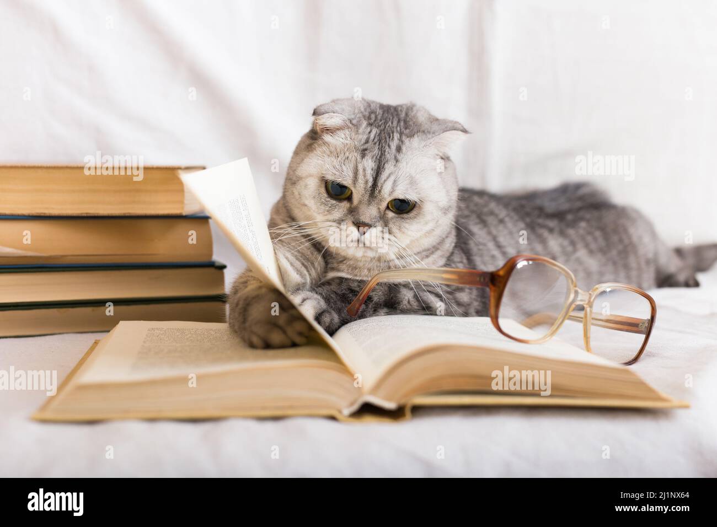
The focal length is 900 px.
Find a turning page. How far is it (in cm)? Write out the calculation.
Position in the image: (244, 224)
Edge pixels: (208, 168), (352, 369)
Apparent size = √((352 − 208)² + (369 − 168)²) = 247 px
True size ≈ 11.9 cm
Depth = focal length × true size / apparent size = 900 × 11.9 / 247 = 43.4 cm
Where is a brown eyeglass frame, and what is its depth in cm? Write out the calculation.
Position in the image: (499, 289)
Edge pixels: (376, 274), (654, 319)
Apparent size = √((654 − 376)² + (319 − 274)²) = 282 px
True size ≈ 13.9 cm
Depth = focal length × true size / apparent size = 900 × 13.9 / 282 = 44.4 cm
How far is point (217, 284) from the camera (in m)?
0.554
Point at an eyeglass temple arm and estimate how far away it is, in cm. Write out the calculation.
Position in the image: (423, 278)
Edge pixels: (349, 305), (490, 272)
Apparent size = √((490 − 349)² + (305 − 272)²) = 145 px
True size ≈ 7.1 cm
Depth = focal length × true size / apparent size = 900 × 7.1 / 145 = 44.1 cm
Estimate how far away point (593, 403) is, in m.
0.380
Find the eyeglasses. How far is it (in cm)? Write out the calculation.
Position in the image: (549, 304)
Edge pixels: (376, 274), (654, 323)
Apparent size = √((654 − 376)² + (323 − 274)²) = 282 px
True size ≈ 14.6 cm
Depth = focal length × true size / apparent size = 900 × 14.6 / 282 = 46.6 cm
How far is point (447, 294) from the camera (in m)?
0.527
